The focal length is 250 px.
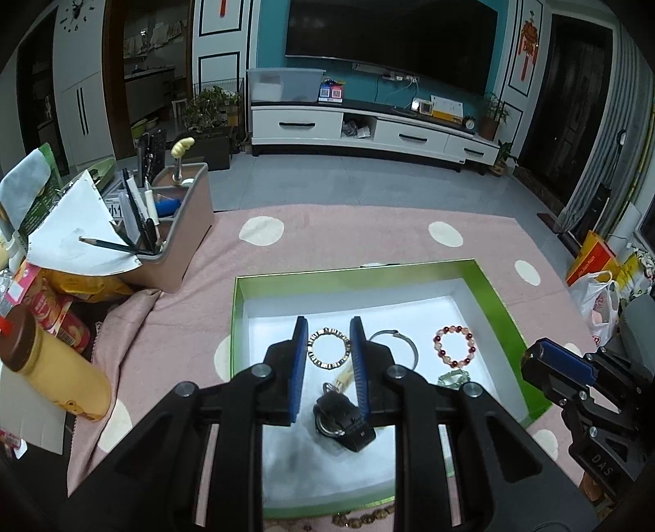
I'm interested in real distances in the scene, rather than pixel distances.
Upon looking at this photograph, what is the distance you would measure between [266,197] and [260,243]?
99.1 centimetres

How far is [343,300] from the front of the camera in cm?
27.8

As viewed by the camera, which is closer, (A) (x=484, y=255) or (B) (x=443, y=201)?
(A) (x=484, y=255)

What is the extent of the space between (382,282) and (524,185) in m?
2.957

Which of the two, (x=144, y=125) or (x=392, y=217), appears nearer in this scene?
(x=392, y=217)

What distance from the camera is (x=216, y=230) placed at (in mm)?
376

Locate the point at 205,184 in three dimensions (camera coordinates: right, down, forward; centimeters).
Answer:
(-18.4, -11.3, 33.6)

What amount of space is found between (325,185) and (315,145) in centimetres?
45.1

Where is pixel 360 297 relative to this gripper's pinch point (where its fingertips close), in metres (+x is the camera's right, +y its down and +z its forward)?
(0.037, 0.008, 0.148)

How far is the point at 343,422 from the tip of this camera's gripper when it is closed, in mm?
84

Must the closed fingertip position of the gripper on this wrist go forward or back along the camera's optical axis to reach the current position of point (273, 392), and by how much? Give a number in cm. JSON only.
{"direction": "back", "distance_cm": 5.7}

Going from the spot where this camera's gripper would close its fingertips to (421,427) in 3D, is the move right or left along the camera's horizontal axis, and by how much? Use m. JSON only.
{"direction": "right", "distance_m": 0.026}

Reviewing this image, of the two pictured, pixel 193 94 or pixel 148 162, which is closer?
pixel 148 162

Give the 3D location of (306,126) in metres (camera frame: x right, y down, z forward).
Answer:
(-0.141, -0.884, 1.512)

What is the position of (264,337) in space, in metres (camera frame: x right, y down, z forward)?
(-0.068, 0.085, 0.258)

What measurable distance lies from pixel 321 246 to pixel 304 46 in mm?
1740

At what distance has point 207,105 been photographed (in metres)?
1.341

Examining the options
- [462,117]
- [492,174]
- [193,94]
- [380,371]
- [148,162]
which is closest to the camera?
[380,371]

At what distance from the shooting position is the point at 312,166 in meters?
1.579

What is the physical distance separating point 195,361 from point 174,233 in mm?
153

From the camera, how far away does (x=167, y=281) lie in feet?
0.883

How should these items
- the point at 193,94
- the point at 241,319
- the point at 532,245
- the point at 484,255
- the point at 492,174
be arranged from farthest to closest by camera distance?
1. the point at 492,174
2. the point at 193,94
3. the point at 532,245
4. the point at 484,255
5. the point at 241,319

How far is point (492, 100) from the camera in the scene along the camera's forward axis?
5.198 feet

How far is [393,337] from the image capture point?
274 mm

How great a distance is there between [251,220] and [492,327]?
1.258 feet

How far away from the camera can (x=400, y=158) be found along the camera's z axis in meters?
1.791

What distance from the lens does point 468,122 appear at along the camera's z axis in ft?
5.535
